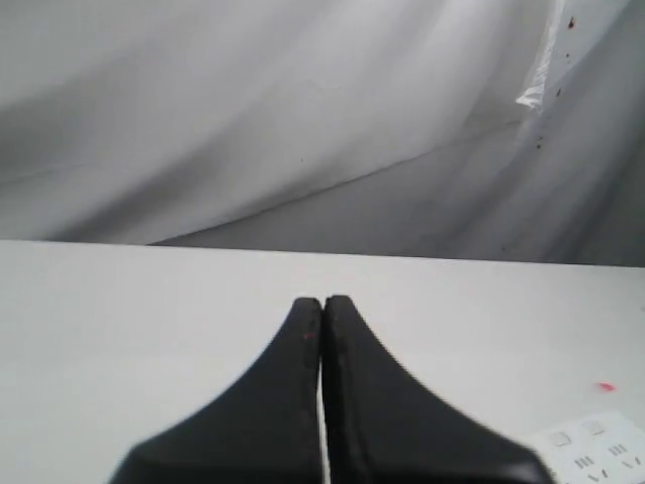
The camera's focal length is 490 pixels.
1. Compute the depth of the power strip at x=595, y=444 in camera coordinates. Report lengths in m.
0.405
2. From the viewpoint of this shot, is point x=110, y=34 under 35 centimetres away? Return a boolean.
false
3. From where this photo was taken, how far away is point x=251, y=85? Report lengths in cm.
80.0
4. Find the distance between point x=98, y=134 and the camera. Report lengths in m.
0.789
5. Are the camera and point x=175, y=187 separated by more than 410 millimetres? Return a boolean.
true
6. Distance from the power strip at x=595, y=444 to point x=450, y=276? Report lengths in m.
0.313
